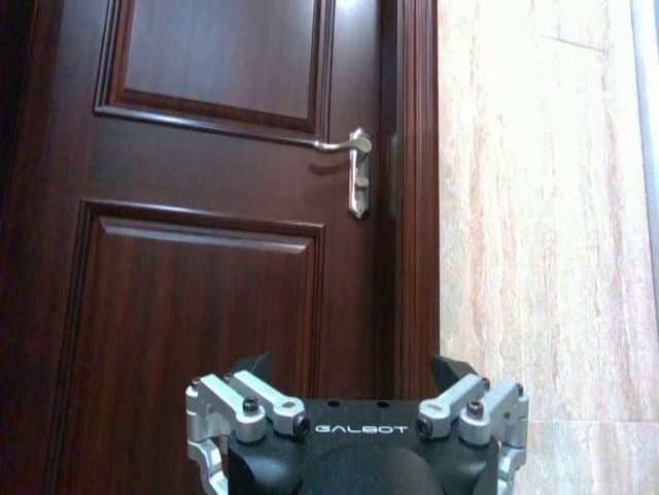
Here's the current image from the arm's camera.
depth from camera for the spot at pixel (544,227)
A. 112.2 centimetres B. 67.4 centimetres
B
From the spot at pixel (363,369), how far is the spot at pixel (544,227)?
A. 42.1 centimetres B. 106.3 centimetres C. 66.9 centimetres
A
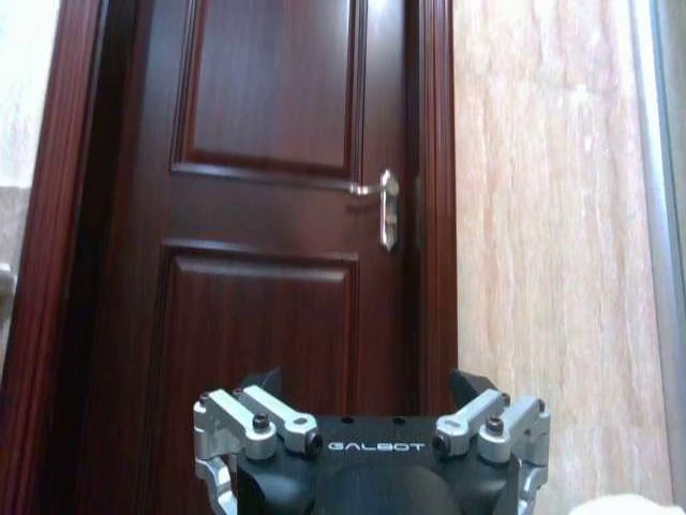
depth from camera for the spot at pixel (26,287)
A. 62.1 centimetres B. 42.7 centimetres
A
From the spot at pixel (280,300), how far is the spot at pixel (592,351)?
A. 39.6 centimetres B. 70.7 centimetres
B
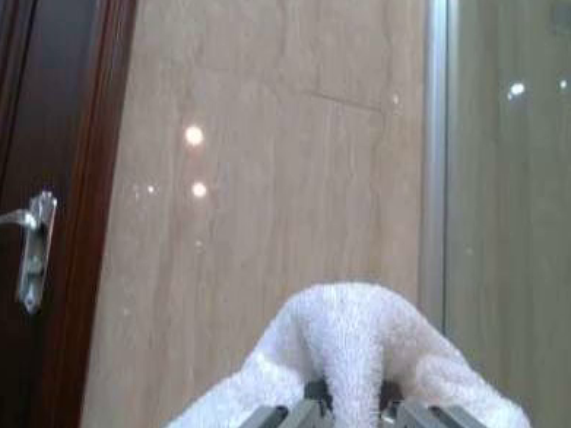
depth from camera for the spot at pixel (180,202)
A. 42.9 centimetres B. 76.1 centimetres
B
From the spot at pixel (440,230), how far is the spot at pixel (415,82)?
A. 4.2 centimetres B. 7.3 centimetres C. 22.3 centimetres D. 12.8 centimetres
C
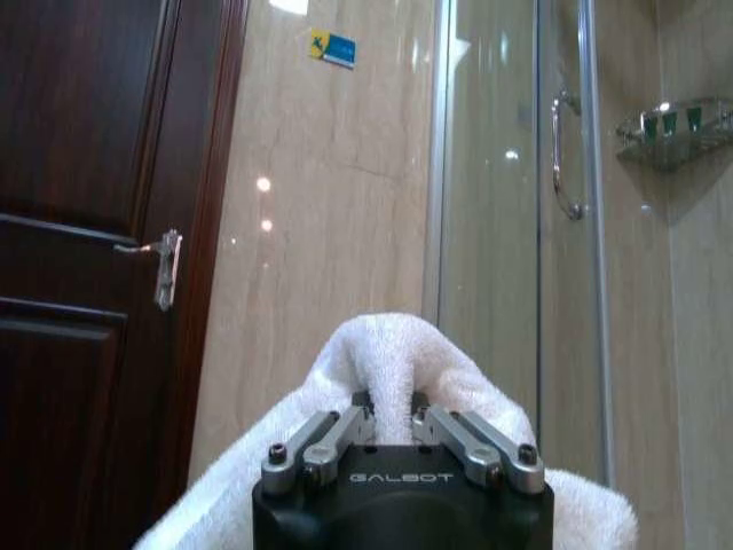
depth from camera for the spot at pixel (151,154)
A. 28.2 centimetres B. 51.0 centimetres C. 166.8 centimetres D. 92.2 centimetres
D
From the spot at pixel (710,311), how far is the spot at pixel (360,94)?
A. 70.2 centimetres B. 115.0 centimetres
B
